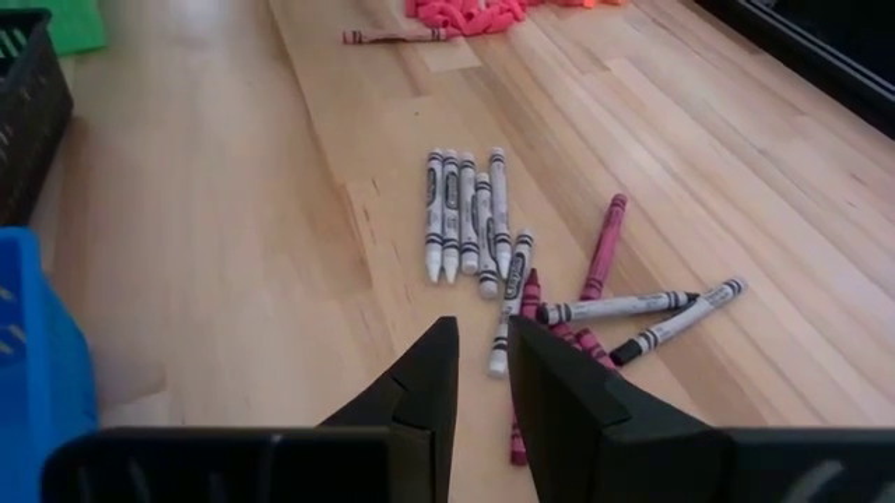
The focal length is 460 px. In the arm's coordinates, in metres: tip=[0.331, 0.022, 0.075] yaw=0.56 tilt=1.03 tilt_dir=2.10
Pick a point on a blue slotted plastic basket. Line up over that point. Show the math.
Blue slotted plastic basket: at (48, 390)
Going straight down, the gripper lands at: (458, 440)
Gap right in the picture ≈ -0.118 m
Gap up in the picture ≈ -0.006 m, after correcting for the viewing angle (in raw pixels, the point is above the landing spot)
Picture right, in the arm's axes = (cos(yaw), sin(yaw)) = (cos(0.56), sin(0.56)) = (0.847, 0.531)
Picture up, in the arm's axes = (-sin(yaw), cos(yaw)) = (-0.531, 0.847)
Move = gap right * picture right + gap up * picture up = -0.118 * (0.847, 0.531) + (-0.006) * (-0.531, 0.847) = (-0.097, -0.068) m
New position = tip + move = (0.331, 0.022) + (-0.097, -0.068) = (0.234, -0.046) m
Distance to move = sqrt((-0.097)^2 + (-0.068)^2) = 0.118 m
Already lined up (within 0.02 m)? 0.118 >= 0.02, so no
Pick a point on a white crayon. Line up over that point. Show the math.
White crayon: at (520, 264)
Going straight down, the gripper lands at: (458, 440)
Gap right in the picture ≈ 0.031 m
Gap up in the picture ≈ 0.082 m
Picture right, in the arm's axes = (cos(yaw), sin(yaw)) = (cos(0.56), sin(0.56)) = (0.847, 0.531)
Picture up, in the arm's axes = (-sin(yaw), cos(yaw)) = (-0.531, 0.847)
Move = gap right * picture right + gap up * picture up = 0.031 * (0.847, 0.531) + 0.082 * (-0.531, 0.847) = (-0.017, 0.086) m
New position = tip + move = (0.331, 0.022) + (-0.017, 0.086) = (0.314, 0.108) m
Distance to move = sqrt((-0.017)^2 + 0.086^2) = 0.088 m
Already lined up (within 0.02 m)? 0.088 >= 0.02, so no
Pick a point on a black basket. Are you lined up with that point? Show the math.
Black basket: at (35, 97)
Going straight down, the gripper lands at: (458, 440)
Gap right in the picture ≈ -0.216 m
Gap up in the picture ≈ 0.149 m
Picture right, in the arm's axes = (cos(yaw), sin(yaw)) = (cos(0.56), sin(0.56)) = (0.847, 0.531)
Picture up, in the arm's axes = (-sin(yaw), cos(yaw)) = (-0.531, 0.847)
Move = gap right * picture right + gap up * picture up = -0.216 * (0.847, 0.531) + 0.149 * (-0.531, 0.847) = (-0.262, 0.012) m
New position = tip + move = (0.331, 0.022) + (-0.262, 0.012) = (0.069, 0.034) m
Distance to move = sqrt((-0.262)^2 + 0.012^2) = 0.262 m
Lined up (within 0.02 m)? 0.262 >= 0.02, so no
